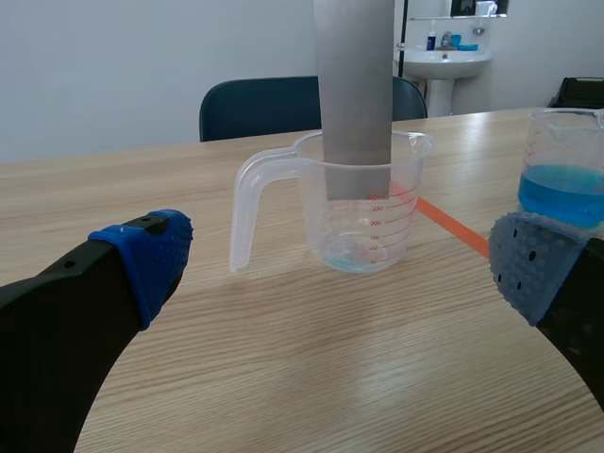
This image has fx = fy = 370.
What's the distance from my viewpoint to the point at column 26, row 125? 1.19 metres.
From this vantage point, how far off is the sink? 1.75 metres.
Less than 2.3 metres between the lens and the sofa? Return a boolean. The camera can't see the sofa from here.
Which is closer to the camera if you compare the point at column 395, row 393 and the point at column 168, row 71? The point at column 395, row 393.
